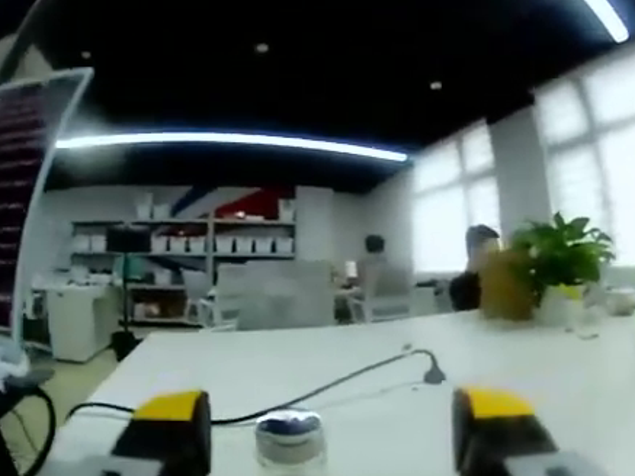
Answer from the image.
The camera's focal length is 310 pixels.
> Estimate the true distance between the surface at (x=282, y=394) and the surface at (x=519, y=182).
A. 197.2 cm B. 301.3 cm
B.
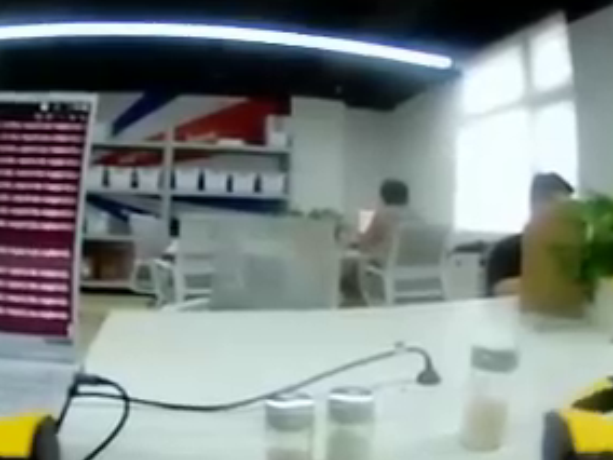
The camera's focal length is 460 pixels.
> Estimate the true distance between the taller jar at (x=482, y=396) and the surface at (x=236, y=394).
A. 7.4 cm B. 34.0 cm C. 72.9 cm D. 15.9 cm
B.
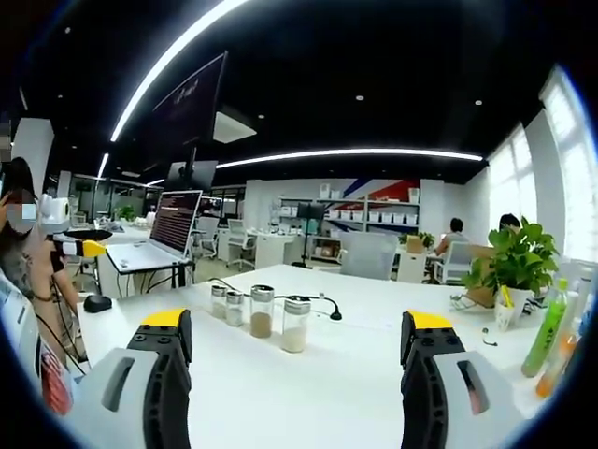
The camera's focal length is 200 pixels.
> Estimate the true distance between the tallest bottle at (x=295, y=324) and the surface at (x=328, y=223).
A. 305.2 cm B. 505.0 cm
B.
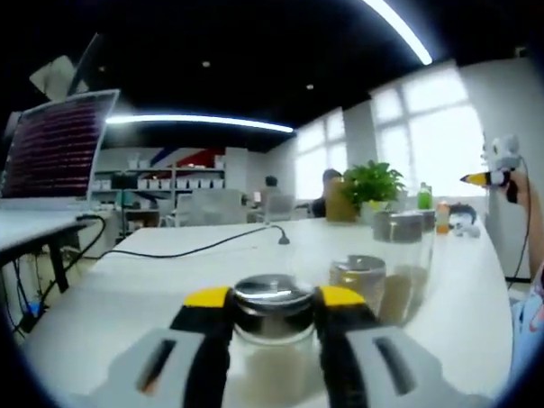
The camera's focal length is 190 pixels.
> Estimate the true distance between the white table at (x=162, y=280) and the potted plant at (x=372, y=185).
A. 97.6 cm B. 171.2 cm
A.
